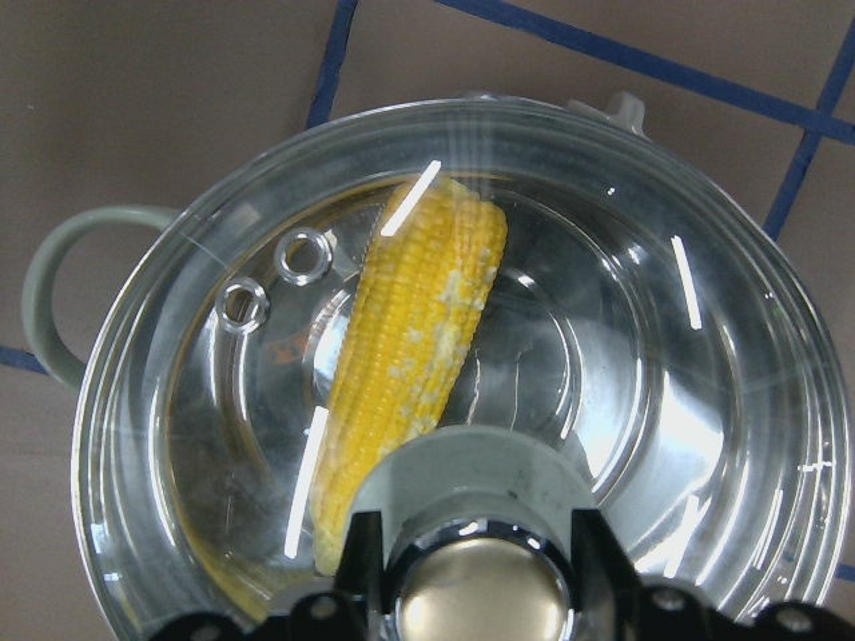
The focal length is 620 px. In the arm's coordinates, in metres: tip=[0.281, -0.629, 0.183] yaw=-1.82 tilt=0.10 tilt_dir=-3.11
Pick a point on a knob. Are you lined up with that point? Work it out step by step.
Knob: at (474, 604)
Where the gripper would land: (477, 548)
Error right in the image ≈ -0.002 m
Error up in the image ≈ 0.000 m
Image right, in the arm's axes = (cos(yaw), sin(yaw)) = (cos(-1.82), sin(-1.82)) = (-0.247, -0.969)
Image up, in the arm's axes = (-sin(yaw), cos(yaw)) = (0.969, -0.247)
Move = error right × image right + error up × image up = -0.002 × (-0.247, -0.969) + 0.000 × (0.969, -0.247) = (0.000, 0.002) m
Target = tip + move = (0.281, -0.629) + (0.000, 0.002) = (0.281, -0.627) m
Distance to move = √(0.000² + 0.002²) = 0.002 m
Lined up (within 0.02 m)? 0.002 < 0.02, so yes
